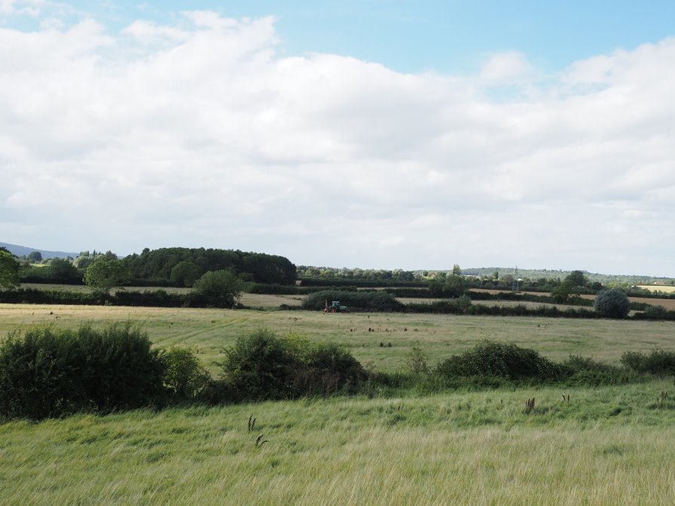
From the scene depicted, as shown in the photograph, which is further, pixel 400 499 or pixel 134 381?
pixel 134 381

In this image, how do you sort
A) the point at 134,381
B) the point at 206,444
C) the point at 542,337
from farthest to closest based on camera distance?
the point at 542,337 → the point at 134,381 → the point at 206,444

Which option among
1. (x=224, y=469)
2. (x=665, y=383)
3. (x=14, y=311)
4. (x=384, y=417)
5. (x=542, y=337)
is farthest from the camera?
(x=14, y=311)

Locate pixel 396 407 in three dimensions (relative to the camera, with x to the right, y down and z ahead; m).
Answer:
(1.54, 4.03, 13.84)

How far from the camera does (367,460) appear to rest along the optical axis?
8035 mm

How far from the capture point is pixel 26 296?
74.9 metres

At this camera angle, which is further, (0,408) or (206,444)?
(0,408)

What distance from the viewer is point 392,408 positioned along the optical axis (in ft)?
45.2

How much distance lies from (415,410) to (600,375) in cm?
1065

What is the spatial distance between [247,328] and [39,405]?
34.7m

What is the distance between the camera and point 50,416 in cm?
1295

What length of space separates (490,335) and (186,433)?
38348 millimetres

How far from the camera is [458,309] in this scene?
255 ft

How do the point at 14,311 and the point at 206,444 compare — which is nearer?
the point at 206,444

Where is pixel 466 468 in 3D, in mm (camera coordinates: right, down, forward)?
(1799, 3004, 7390)

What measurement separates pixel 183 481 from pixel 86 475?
166 centimetres

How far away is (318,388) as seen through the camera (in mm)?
16882

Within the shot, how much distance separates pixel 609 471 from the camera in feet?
22.9

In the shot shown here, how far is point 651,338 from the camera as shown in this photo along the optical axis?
46.3m

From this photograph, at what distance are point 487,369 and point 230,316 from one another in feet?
148

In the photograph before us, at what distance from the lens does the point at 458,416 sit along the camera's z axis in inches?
509

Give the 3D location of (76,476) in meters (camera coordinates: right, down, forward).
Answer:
(-3.74, 3.21, 7.78)

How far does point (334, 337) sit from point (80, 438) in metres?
30.5
